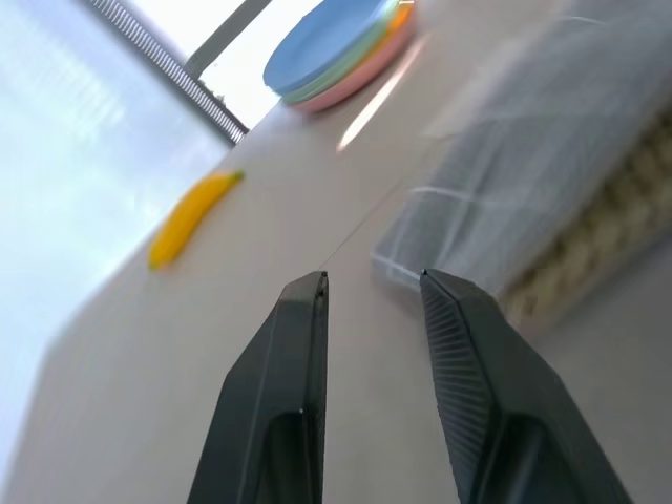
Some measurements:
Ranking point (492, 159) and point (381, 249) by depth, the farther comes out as point (381, 249).
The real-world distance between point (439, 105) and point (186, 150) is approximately 639 millimetres.
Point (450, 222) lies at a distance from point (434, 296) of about 115 millimetres.
